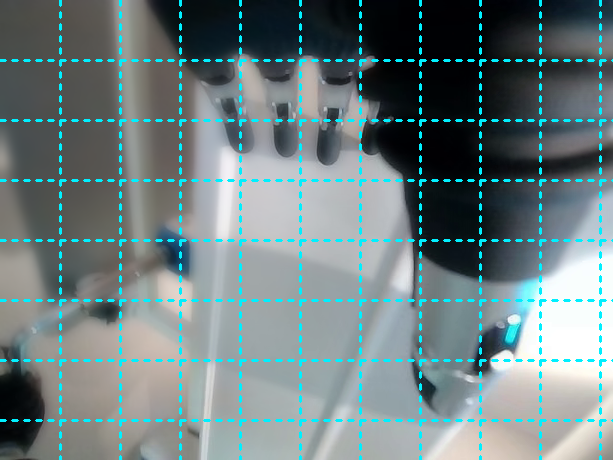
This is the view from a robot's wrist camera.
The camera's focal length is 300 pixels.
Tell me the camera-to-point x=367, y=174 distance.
6.6 inches
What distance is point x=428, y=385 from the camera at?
3.1 inches
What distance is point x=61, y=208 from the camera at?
17.1 inches
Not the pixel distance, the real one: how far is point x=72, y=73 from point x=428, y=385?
21.0 inches
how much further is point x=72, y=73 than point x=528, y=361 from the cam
9.0 inches
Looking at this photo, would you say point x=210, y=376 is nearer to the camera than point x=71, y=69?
Yes
